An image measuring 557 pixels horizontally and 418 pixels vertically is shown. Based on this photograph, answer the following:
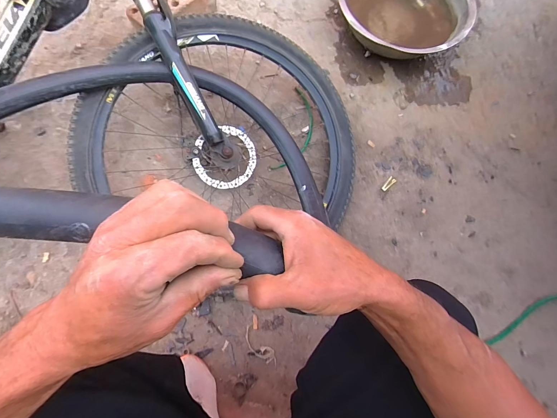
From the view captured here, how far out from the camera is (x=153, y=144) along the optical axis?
29.93 inches

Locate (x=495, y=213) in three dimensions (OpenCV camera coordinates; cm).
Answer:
(58.4, 1.1, 77.6)

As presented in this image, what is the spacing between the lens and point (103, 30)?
0.825 metres

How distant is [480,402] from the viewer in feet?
0.891

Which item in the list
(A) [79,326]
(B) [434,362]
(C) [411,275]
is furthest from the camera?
(C) [411,275]

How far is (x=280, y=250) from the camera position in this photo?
0.794 feet

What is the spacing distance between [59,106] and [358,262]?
0.923 metres

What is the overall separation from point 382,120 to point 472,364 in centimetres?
67.2

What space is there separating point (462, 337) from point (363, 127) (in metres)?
0.632

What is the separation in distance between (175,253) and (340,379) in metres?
0.337

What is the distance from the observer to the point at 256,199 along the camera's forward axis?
0.739 metres

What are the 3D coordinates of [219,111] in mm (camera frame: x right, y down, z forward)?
(-170, -283, 801)

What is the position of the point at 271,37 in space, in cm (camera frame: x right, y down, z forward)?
(-1.8, -41.2, 65.9)

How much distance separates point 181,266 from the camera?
0.171 metres

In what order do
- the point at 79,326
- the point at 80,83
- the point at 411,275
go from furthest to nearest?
1. the point at 411,275
2. the point at 80,83
3. the point at 79,326

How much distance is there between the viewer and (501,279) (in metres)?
0.753

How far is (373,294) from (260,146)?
0.606m

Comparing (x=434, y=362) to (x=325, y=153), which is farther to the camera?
(x=325, y=153)

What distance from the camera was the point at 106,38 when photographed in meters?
0.820

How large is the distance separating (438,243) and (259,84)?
0.658 metres

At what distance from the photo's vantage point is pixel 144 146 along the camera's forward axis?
2.493 feet

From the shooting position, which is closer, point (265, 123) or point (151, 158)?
point (265, 123)

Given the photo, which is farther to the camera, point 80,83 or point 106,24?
point 106,24
